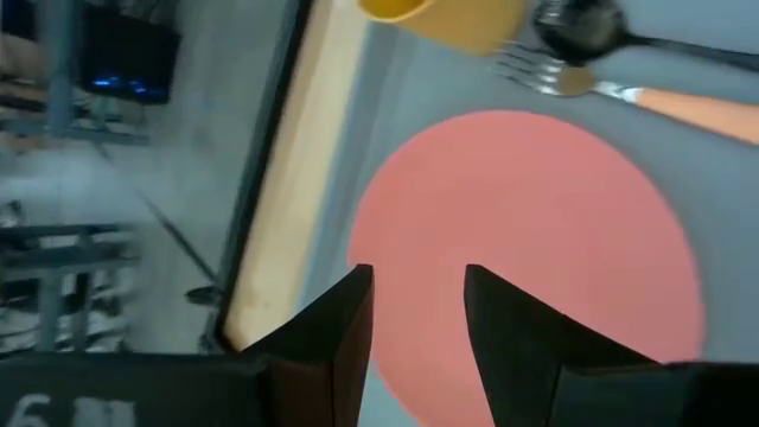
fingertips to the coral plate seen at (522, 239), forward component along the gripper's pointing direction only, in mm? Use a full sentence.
The approach depth from the fingertips to the coral plate seen at (522, 239) is about 154 mm.
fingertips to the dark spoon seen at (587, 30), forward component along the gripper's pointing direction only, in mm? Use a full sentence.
The approach depth from the fingertips to the dark spoon seen at (587, 30) is about 165 mm.
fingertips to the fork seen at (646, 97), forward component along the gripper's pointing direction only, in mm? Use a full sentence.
The approach depth from the fingertips to the fork seen at (646, 97) is about 135 mm.
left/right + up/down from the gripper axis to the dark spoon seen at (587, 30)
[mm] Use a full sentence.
In the gripper's own frame, pointing the fingers straight at the dark spoon seen at (587, 30) calls for a shift of 116 mm to the right and 84 mm up.
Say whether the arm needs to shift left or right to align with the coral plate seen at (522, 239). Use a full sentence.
With the gripper as reference, the coral plate seen at (522, 239) sits to the right.
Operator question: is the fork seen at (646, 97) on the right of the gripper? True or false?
True
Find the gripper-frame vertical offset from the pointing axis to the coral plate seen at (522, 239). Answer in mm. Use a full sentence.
The up/down move of the end effector in its own frame that lines it up with the coral plate seen at (522, 239) is 52 mm down.
